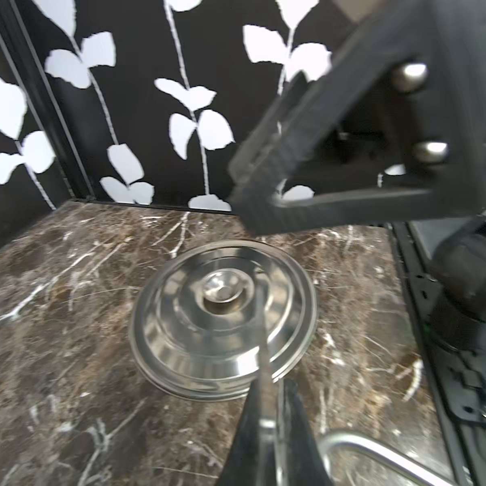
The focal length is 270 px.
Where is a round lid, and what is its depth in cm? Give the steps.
Location: (193, 331)
Edge pixels: (135, 358), (310, 280)
Apparent span = √((310 - 135)² + (358 - 280)²) = 192 px
Physical span ≈ 25.5 cm
Depth = focal length · physical span / apparent span = 270 · 25.5 / 192 = 35.9 cm
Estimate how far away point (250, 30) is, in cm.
46.7
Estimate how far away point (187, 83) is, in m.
0.530
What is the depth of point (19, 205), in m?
0.557
